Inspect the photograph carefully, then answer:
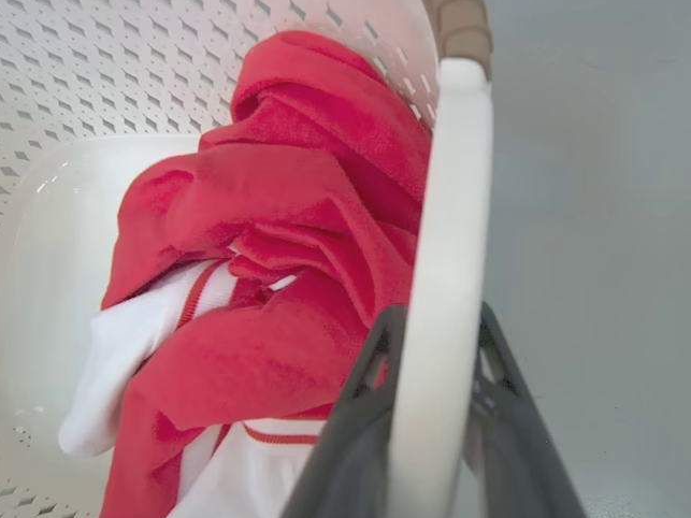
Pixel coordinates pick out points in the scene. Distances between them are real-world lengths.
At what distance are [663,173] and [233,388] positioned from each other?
366 millimetres

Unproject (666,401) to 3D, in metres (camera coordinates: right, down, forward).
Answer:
(0.230, 0.104, 0.353)

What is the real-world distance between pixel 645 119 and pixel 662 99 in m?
0.022

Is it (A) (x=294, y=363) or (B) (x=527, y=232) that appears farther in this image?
(B) (x=527, y=232)

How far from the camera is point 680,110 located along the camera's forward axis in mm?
369

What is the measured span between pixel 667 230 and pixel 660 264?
27 millimetres

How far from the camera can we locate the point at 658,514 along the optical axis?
0.348 meters

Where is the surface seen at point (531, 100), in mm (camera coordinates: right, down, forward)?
(152, -130, 408)

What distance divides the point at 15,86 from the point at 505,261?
1.054 feet

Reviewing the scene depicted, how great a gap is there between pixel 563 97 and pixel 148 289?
1.167 ft

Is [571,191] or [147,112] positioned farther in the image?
[571,191]

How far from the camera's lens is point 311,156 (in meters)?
0.145

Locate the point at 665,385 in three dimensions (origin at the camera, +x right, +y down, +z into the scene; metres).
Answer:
(0.230, 0.093, 0.354)

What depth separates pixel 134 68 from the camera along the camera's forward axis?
0.763ft

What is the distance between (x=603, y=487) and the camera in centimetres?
36.1

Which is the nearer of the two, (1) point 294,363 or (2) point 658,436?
(1) point 294,363

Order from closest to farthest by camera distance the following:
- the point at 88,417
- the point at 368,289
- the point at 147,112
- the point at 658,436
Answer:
the point at 368,289 → the point at 88,417 → the point at 147,112 → the point at 658,436

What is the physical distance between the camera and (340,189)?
138mm

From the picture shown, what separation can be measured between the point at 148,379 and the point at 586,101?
38.2cm

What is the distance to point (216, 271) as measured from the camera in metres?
0.166

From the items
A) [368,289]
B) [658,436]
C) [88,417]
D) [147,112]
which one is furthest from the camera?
[658,436]

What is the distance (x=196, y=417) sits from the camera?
149mm

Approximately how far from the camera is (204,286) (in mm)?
166
